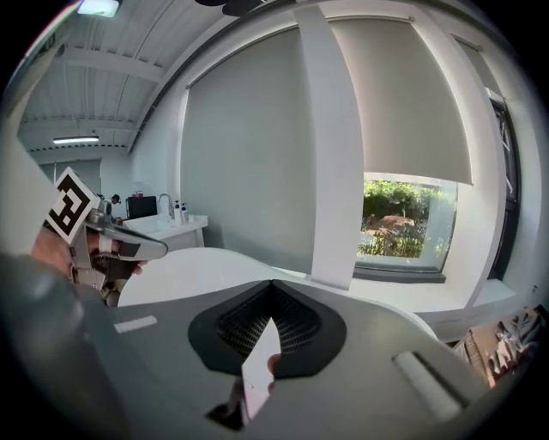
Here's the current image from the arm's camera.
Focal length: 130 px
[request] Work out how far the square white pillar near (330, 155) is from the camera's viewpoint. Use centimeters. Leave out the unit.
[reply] 49.5
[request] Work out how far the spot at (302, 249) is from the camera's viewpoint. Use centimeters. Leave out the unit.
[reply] 79.9
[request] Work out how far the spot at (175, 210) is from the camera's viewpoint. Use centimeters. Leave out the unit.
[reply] 79.2
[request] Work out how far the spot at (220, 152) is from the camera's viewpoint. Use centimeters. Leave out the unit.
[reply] 97.1
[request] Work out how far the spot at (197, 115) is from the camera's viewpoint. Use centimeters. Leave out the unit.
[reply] 105.0
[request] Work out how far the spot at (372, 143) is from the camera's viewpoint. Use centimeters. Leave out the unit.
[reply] 52.5
